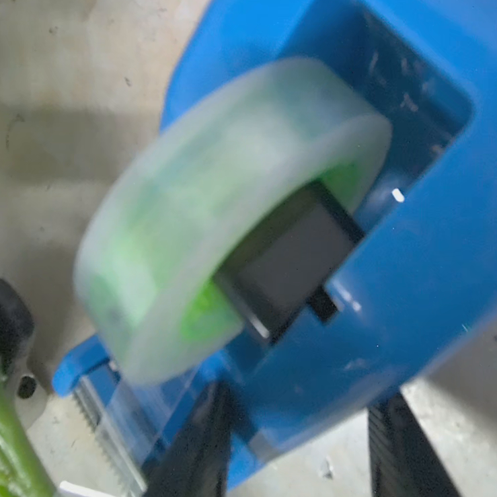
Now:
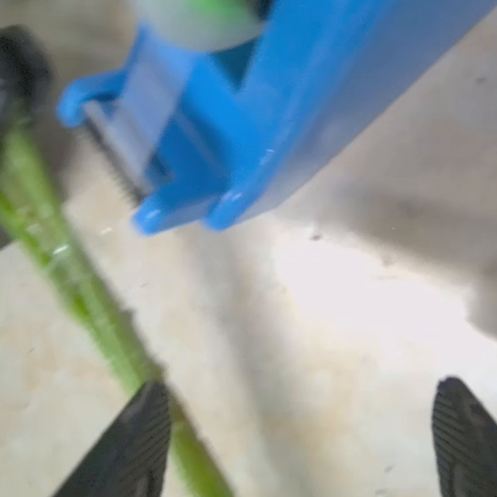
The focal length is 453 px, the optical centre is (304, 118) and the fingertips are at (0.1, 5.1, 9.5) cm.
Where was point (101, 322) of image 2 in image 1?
out of view
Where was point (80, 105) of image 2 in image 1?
[75, 381]
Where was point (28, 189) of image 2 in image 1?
[8, 454]
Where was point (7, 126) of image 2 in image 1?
out of view
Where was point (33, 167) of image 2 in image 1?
[7, 429]
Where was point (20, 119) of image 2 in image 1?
out of view
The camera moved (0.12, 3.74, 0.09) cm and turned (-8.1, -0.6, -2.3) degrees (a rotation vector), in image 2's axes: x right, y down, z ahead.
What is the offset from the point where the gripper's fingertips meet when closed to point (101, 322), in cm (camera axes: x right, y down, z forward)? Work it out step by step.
Same point in image 1: out of view, so can't triangulate
Depth by eye ≈ 11.9 cm
Right of the camera ≈ -5.3 cm
Down from the camera ≈ 5.0 cm
Offset = (right, down, depth) - fingertips = (-5.3, 5.0, 11.9) - (0.1, 5.1, 9.5) = (-5.4, -0.1, 2.4) cm
Is that point where the fingertips would close? no
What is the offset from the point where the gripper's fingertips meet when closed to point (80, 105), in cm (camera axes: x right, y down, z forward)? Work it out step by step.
Same point in image 1: (75, 381)
Lens distortion: small, but non-square pixels can throw off triangulation
Depth by eye ≈ 9.9 cm
Right of the camera = (x - centre x) · depth / focal length = (80 - 304) · 9.9 / 453 = -4.9 cm
Down from the camera = (y - centre y) · depth / focal length = (105 - 118) · 9.9 / 453 = -0.3 cm
Offset = (right, down, depth) - fingertips = (-4.9, -0.3, 9.9) - (0.1, 5.1, 9.5) = (-5.0, -5.4, 0.4) cm
Is that point where the fingertips would close? no
